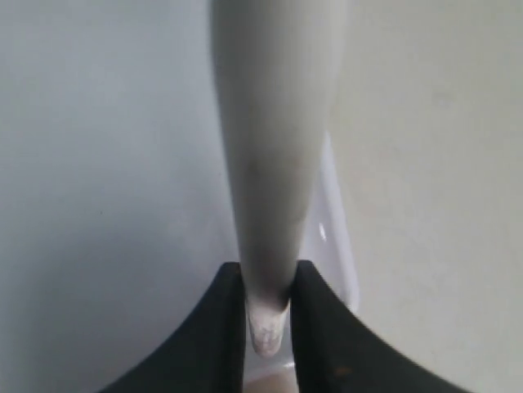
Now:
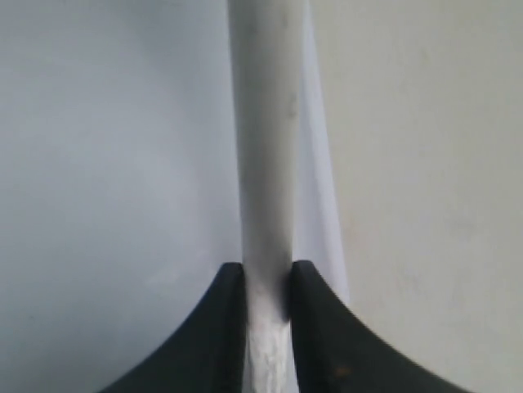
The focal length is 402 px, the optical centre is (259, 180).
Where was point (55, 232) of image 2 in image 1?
[68, 122]
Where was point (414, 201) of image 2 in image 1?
[387, 76]
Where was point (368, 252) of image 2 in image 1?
[347, 127]
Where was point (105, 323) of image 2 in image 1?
[121, 199]
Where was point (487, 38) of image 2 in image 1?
out of view
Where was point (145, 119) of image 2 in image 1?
[131, 14]
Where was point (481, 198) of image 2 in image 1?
[452, 70]
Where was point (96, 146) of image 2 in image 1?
[90, 42]
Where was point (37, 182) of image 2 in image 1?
[45, 78]
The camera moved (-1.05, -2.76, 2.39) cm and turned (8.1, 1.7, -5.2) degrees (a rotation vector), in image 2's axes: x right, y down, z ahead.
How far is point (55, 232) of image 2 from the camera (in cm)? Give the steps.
Same point in image 1: (68, 122)
Lens distortion: small
With the camera's turn undone = (68, 122) rotated by (-8.1, -1.7, 5.2) degrees = (59, 161)
Shift in y = 161 - 232 = -71 px
Pixels from centre = 161 - 180 = -19 px
Depth = (focal length * move down - pixels from centre * move ahead) / shift = (402 * (-2.76) - (-19) * 2.39) / (-71) = (-1109.52 - (-45.41)) / (-71) = -1064.11 / (-71) = 15.0 cm
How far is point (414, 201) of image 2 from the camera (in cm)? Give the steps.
Same point in image 1: (387, 76)
Lens distortion: small
With the camera's turn undone = (387, 76) rotated by (-8.1, -1.7, 5.2) degrees = (377, 146)
Shift in y = 146 - 201 = -55 px
Pixels from centre = 146 - 180 = -34 px
Depth = (focal length * move down - pixels from centre * move ahead) / shift = (402 * (-2.76) - (-34) * 2.39) / (-55) = (-1109.52 - (-81.26)) / (-55) = -1028.26 / (-55) = 18.7 cm
